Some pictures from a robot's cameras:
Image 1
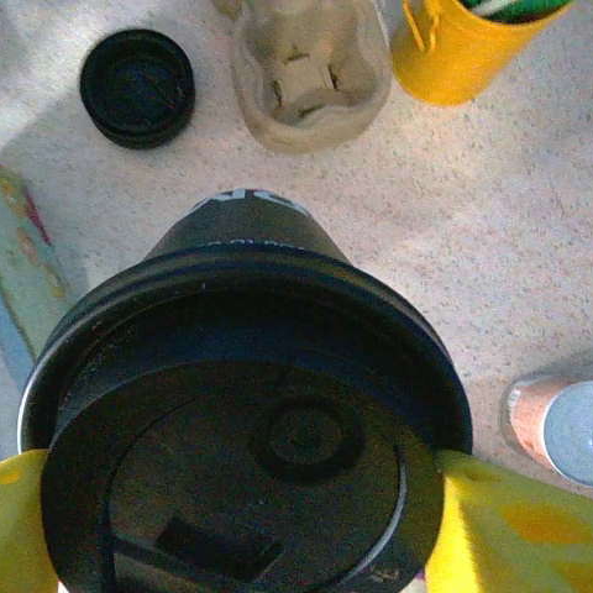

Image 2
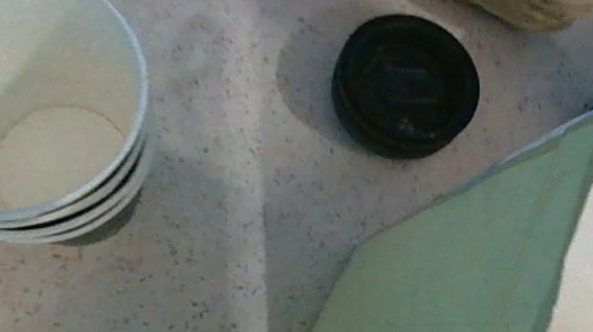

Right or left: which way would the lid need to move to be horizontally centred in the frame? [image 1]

right

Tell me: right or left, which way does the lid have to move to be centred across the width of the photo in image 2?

left

